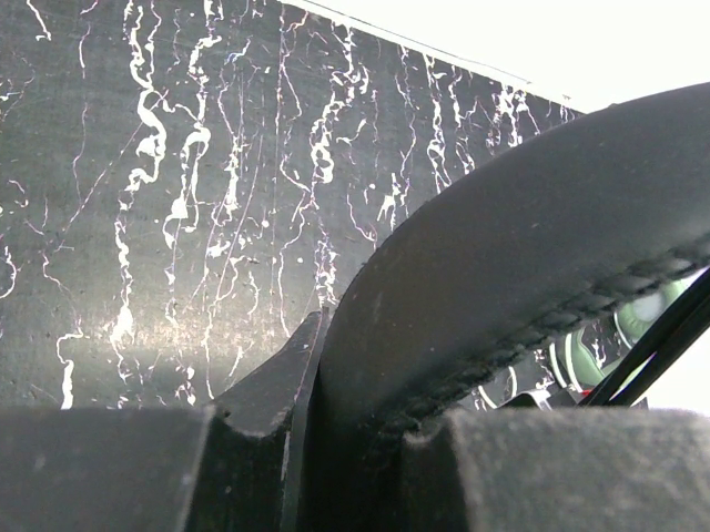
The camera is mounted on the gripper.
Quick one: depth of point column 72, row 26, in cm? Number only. 40.9
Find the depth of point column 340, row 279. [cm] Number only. 49.2
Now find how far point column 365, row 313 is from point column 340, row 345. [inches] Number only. 0.3
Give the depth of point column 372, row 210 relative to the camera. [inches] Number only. 20.8
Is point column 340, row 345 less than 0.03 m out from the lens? nope
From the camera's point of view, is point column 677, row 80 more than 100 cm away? nope
